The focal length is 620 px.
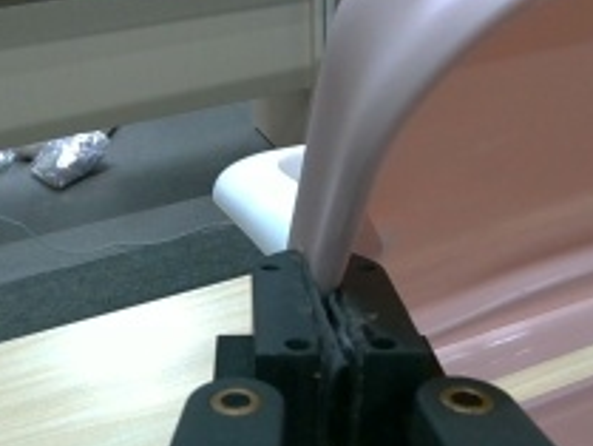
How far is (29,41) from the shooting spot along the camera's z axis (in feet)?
4.405

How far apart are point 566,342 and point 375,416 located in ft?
0.490

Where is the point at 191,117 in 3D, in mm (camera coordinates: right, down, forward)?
(-403, -398, 2357)

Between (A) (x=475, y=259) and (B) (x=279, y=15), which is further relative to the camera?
(B) (x=279, y=15)

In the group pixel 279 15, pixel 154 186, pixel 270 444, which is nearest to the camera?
pixel 270 444

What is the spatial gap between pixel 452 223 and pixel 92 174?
1.966 meters

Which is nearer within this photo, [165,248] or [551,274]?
[551,274]

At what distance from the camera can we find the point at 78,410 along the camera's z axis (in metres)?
0.364

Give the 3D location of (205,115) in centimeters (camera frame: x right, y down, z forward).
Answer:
(-35.0, -41.0, 236.8)

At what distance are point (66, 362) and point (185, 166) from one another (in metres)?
1.669

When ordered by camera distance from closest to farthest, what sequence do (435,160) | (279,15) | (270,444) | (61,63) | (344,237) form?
(270,444) < (344,237) < (435,160) < (61,63) < (279,15)

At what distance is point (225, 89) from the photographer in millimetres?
1566

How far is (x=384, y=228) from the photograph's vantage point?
0.569ft

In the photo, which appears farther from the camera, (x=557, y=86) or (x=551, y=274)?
(x=551, y=274)

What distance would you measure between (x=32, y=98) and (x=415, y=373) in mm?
1496

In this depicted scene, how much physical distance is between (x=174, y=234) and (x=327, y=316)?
5.332 feet

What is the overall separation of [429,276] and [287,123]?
5.684 ft

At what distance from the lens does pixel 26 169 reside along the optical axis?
81.16 inches

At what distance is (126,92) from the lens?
1477mm

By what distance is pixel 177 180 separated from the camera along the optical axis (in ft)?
6.380

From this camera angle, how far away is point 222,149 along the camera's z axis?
2125mm

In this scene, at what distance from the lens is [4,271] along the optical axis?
1562 millimetres

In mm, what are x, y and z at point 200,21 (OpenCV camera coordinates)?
(-227, -469, 1456)
